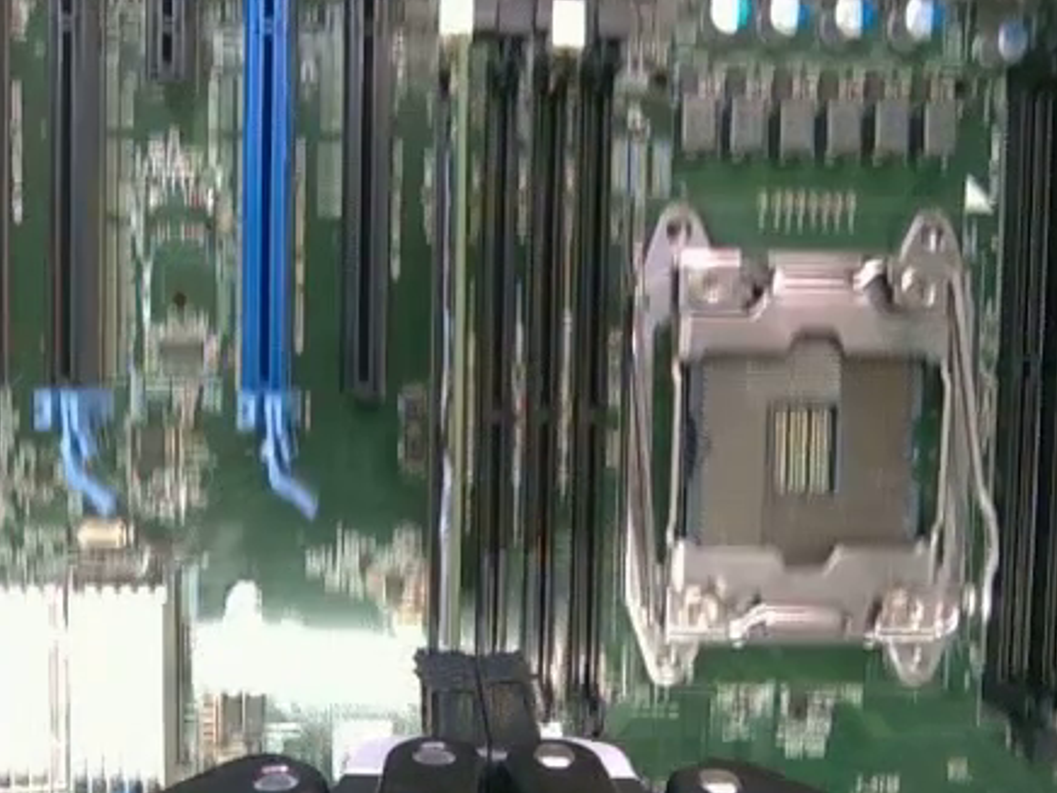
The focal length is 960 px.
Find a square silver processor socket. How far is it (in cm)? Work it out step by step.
Pixel: (806, 488)
Edges: (809, 253), (809, 643)
Span in the image = 643 − 253 = 390 px
True span ≈ 8.5 cm
Distance from the camera = focal length × true span / span in the image = 960 × 8.5 / 390 = 20.9 cm
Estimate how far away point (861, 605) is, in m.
0.207
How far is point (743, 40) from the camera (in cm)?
20.6
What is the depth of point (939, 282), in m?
0.203
